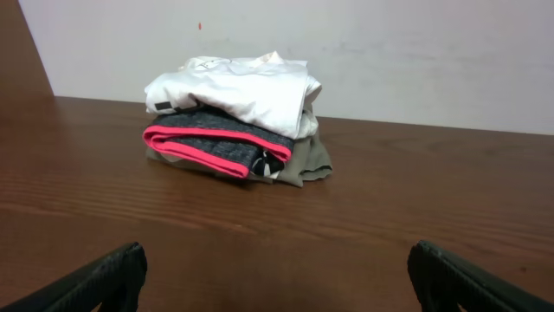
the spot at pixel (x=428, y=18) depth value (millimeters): 502
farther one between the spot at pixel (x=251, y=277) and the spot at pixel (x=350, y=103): spot at pixel (x=350, y=103)
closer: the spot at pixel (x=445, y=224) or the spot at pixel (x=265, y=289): spot at pixel (x=265, y=289)
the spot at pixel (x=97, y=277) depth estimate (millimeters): 70
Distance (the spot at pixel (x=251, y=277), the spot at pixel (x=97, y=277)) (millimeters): 218
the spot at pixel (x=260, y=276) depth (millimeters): 271
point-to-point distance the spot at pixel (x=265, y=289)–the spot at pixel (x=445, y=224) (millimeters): 240
